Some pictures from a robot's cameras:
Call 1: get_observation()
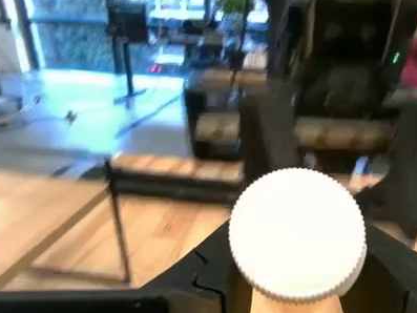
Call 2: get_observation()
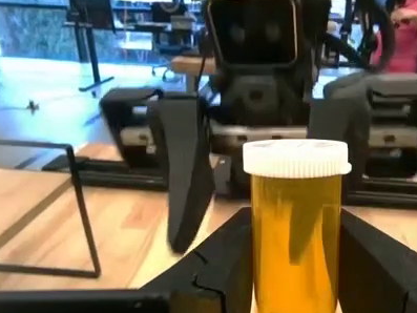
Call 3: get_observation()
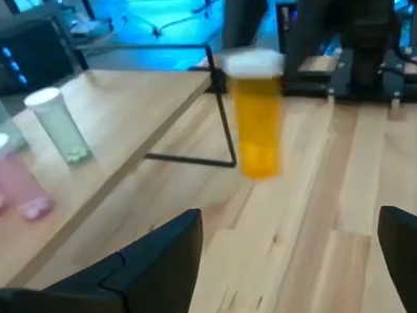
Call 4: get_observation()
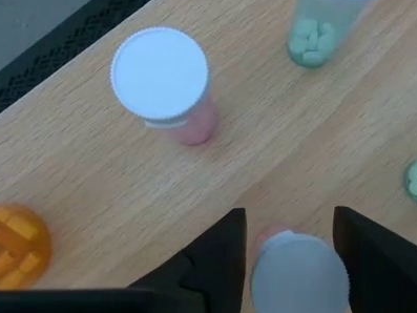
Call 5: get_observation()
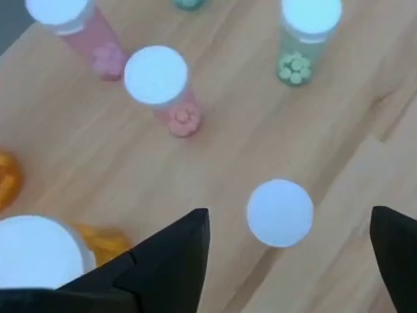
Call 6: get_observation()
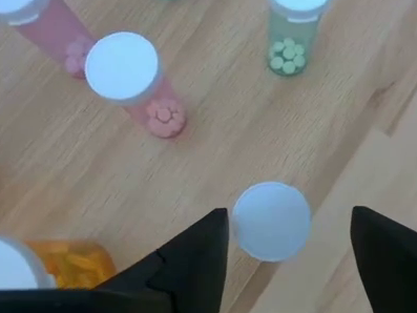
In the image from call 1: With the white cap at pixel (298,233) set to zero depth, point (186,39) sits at 3743 mm.
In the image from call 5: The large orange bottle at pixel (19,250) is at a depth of 131 mm.
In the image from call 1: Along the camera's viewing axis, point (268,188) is 66 mm out.
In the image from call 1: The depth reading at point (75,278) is 473 mm.
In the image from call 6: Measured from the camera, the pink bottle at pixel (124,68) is 125 mm away.
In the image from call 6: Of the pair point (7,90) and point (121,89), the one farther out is point (7,90).
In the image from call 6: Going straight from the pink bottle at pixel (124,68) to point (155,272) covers 81 mm.
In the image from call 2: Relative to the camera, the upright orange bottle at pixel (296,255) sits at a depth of 76 mm.
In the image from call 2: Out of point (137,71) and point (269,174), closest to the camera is point (269,174).
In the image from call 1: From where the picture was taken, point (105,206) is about 641 mm away.
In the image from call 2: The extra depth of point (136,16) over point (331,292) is 3829 mm.
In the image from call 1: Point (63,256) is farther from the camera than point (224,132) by 313 mm.
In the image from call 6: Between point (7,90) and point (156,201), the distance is 102 mm.
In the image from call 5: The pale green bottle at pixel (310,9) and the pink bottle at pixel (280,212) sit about 88 mm from each other.
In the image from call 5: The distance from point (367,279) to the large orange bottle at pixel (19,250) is 293 mm.
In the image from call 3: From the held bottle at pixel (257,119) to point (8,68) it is 3487 mm.
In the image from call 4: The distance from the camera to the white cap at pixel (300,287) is 85 mm.
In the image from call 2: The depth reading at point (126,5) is 3895 mm.
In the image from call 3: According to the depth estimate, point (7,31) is 3065 mm from the camera.
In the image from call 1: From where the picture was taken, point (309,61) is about 188 mm away.
